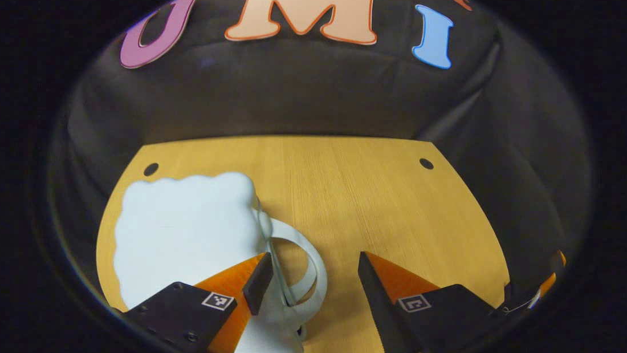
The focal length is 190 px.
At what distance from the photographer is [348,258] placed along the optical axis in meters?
0.292

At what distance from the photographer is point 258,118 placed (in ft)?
1.428

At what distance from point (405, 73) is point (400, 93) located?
0.067 metres

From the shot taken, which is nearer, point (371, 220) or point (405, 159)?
point (371, 220)

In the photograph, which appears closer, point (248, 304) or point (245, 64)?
point (248, 304)

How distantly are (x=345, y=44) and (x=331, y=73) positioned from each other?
0.296 feet

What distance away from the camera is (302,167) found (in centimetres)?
45.2

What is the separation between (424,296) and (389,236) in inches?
11.57

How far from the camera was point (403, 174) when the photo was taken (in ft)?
1.572

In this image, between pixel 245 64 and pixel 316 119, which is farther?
pixel 316 119

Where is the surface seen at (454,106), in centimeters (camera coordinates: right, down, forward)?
(47.7, -27.7, 44.1)

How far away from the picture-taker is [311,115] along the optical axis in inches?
17.96

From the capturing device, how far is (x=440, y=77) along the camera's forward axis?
1.185 ft

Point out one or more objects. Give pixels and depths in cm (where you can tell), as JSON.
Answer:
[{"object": "pale suitcase", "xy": [183, 236]}, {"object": "desk", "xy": [354, 202], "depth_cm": 39.2}]

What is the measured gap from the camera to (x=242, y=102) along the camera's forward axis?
1.279ft

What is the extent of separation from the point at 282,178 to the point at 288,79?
0.265 metres

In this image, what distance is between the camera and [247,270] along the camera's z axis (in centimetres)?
11.3

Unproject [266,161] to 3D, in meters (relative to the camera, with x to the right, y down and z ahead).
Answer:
(-0.120, -0.043, 0.453)
